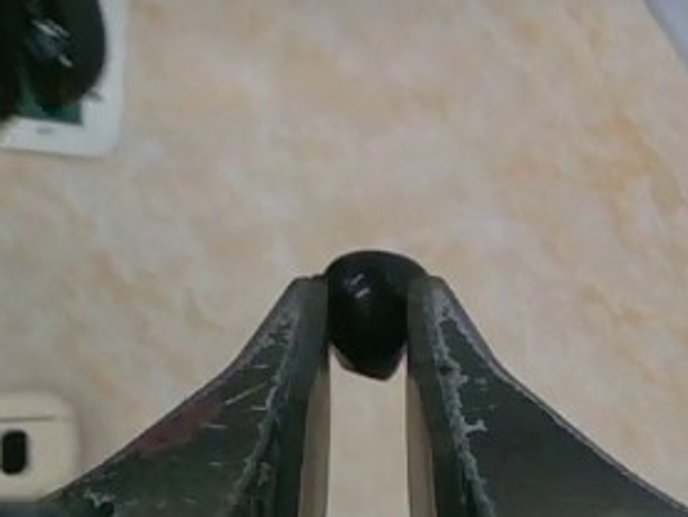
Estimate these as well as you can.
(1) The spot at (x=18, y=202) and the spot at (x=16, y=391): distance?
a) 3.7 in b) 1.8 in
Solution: a) 3.7 in
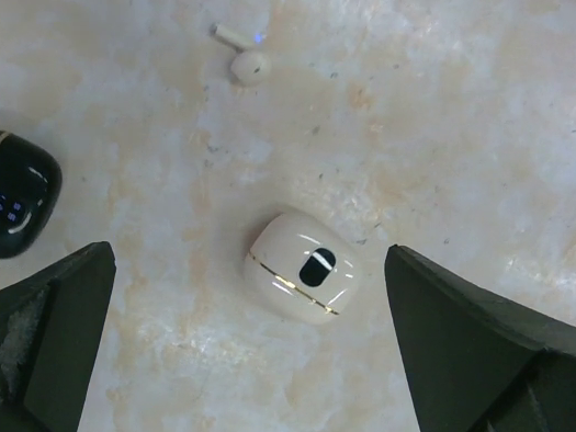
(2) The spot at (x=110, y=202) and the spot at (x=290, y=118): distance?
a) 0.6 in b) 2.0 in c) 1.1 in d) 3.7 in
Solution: d) 3.7 in
